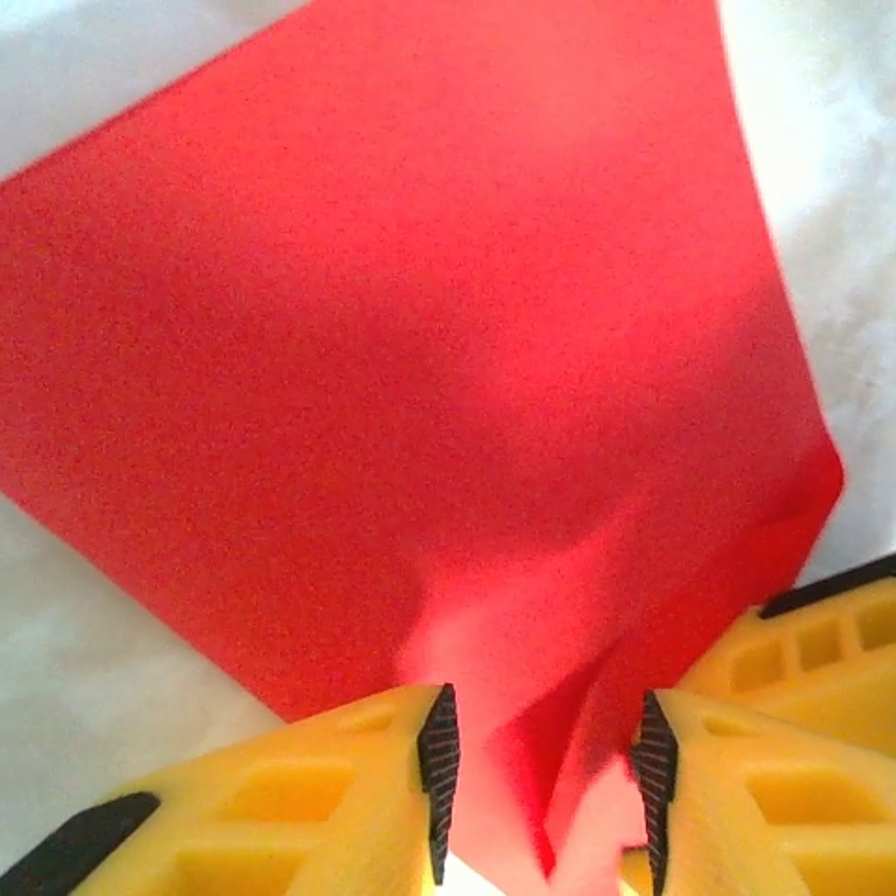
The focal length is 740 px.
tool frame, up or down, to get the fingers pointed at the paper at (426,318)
up
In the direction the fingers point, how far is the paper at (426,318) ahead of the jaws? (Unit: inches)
0.6
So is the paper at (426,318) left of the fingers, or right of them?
left
